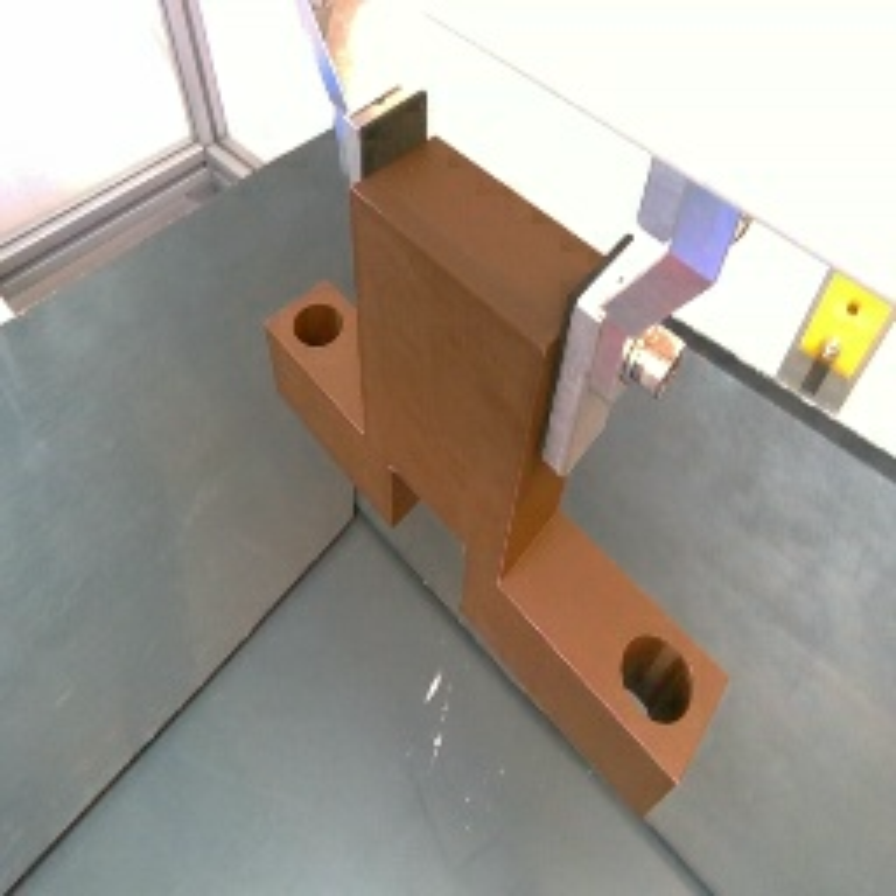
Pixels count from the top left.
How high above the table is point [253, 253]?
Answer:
0.136 m
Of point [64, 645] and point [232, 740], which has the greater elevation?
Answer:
point [64, 645]
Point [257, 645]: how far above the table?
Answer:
0.000 m
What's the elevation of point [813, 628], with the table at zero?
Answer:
0.099 m
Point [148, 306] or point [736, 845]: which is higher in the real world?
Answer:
point [148, 306]
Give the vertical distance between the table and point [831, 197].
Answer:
0.337 m
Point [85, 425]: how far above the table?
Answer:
0.120 m
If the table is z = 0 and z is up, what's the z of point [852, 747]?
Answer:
0.079 m
